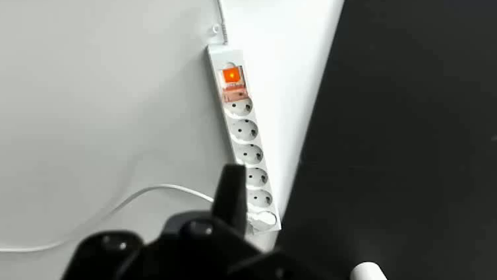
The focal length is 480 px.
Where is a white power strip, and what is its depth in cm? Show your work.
Pixel: (225, 57)
Edges: (229, 140), (260, 133)
Apparent size = √((260 − 229)² + (140 − 133)²) = 32 px
Actual size ≈ 4.7 cm
Distance = focal length × actual size / apparent size = 480 × 4.7 / 32 = 70.5 cm
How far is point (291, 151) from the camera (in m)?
0.789
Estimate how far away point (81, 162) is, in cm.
73.4
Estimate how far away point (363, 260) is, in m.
0.928
